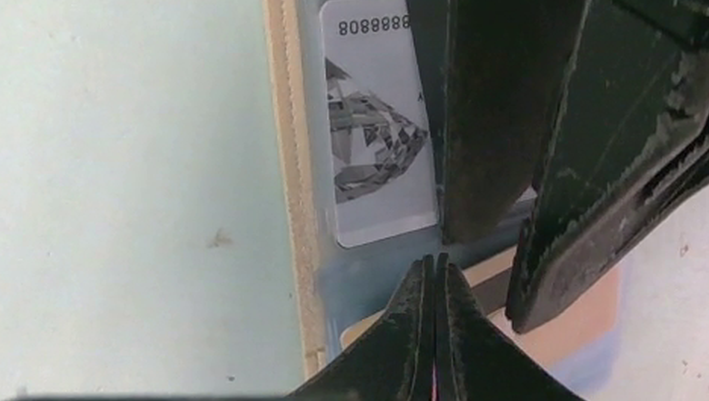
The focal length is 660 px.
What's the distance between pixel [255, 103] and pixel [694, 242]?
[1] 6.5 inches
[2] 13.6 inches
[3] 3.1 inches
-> [1]
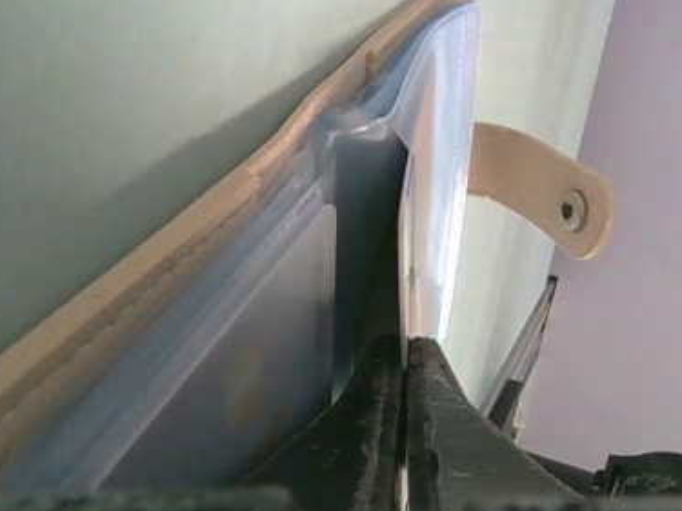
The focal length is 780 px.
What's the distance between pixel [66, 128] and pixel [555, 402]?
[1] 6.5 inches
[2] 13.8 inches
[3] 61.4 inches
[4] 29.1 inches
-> [4]
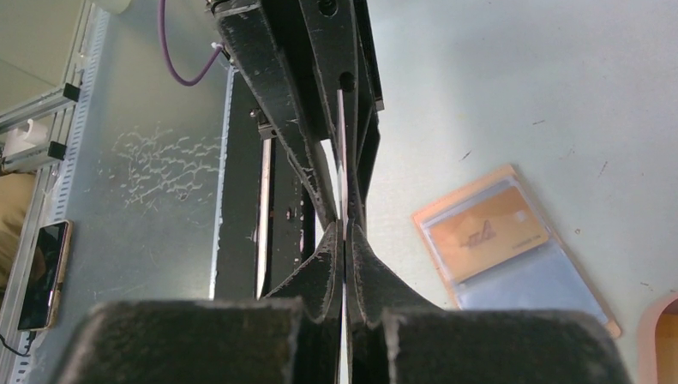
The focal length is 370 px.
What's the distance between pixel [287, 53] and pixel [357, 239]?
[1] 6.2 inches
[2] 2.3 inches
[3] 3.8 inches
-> [3]
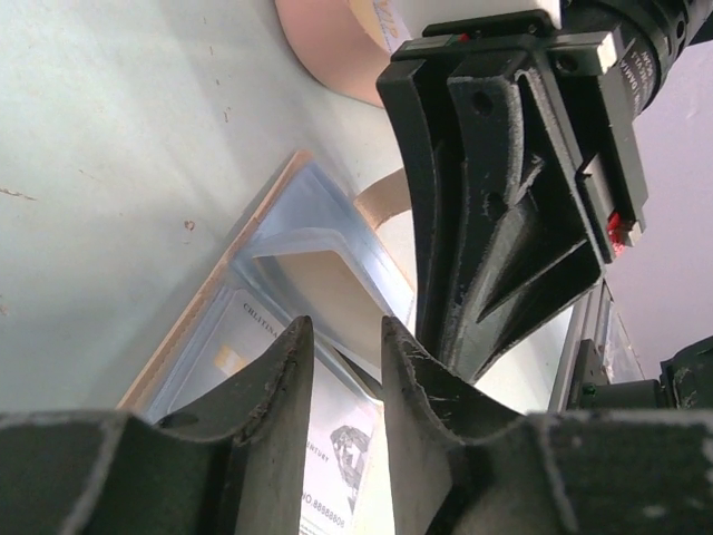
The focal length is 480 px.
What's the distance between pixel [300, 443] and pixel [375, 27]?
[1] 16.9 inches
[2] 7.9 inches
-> [2]
